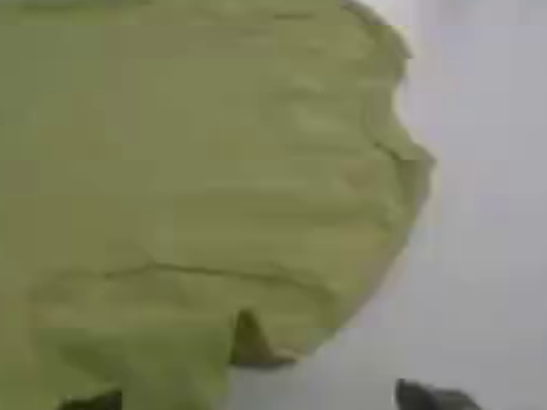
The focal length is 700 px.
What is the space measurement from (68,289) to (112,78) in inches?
8.36

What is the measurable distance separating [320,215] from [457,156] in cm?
9.0

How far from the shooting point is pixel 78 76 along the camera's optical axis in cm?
47.0

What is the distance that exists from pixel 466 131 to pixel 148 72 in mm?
211

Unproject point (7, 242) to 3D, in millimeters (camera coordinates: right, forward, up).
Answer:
(-125, 321, -18)

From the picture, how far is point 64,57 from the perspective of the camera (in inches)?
19.58

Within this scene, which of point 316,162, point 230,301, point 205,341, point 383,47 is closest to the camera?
point 205,341

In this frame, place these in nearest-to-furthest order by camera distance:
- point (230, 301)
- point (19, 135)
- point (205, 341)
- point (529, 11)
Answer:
point (205, 341)
point (230, 301)
point (19, 135)
point (529, 11)

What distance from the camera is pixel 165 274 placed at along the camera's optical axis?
297 millimetres

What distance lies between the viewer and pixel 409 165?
1.183 ft

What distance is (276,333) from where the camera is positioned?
0.267 m

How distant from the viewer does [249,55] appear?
0.485m

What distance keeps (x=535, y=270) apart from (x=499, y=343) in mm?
48

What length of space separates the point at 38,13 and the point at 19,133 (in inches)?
7.94

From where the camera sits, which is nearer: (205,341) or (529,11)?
(205,341)

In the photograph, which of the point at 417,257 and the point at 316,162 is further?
the point at 316,162

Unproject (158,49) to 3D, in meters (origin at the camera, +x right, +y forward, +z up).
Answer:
(-0.082, 0.500, 0.109)

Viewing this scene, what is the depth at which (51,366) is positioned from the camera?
25.5 centimetres

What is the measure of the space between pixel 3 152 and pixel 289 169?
16.4 cm

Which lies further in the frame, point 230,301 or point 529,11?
point 529,11

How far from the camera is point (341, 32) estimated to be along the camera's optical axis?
0.506m

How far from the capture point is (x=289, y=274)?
29.4 cm

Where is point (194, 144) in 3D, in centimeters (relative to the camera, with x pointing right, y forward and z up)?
(-4.4, 39.1, 3.3)
